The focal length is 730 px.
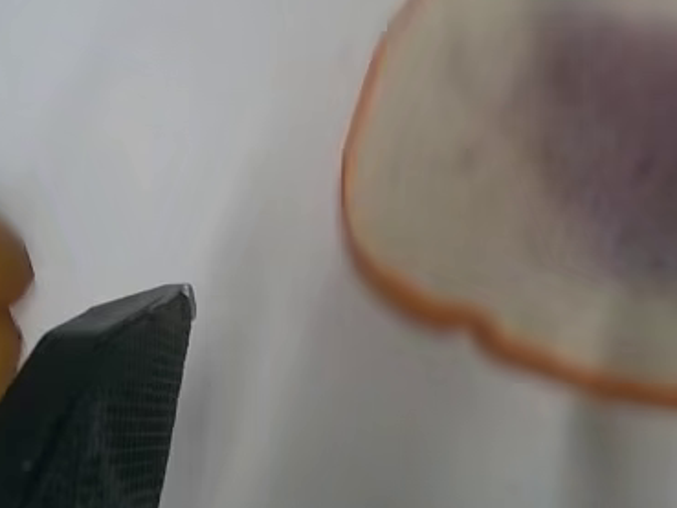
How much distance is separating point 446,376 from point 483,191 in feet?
0.128

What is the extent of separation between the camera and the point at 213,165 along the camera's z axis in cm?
17.8

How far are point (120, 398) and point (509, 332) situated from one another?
84 mm

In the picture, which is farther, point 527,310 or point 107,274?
point 107,274

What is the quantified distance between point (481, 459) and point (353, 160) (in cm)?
6.7

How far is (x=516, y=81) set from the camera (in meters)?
0.159

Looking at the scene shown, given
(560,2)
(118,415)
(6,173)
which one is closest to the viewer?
(118,415)

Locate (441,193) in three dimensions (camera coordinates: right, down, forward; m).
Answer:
(0.022, -0.012, 0.152)

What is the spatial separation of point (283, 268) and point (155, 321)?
0.076 metres

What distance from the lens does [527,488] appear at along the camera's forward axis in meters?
0.138

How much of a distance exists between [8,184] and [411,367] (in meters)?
0.113

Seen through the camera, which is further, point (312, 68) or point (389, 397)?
point (312, 68)

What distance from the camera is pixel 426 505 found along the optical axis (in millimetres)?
141

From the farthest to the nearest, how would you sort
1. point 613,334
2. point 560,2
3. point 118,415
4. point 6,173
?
point 6,173 → point 560,2 → point 613,334 → point 118,415

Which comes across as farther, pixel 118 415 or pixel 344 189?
pixel 344 189

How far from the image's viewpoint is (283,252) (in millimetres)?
166

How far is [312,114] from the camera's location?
178mm

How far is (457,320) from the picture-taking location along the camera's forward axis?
14.6cm

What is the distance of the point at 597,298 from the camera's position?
13.9cm

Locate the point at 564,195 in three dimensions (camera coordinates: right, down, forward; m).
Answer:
(0.047, -0.012, 0.148)

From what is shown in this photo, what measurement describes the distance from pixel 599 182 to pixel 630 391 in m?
0.043

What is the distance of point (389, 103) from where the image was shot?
0.160 metres

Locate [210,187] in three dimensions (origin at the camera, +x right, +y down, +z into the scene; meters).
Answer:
(-0.030, -0.015, 0.176)
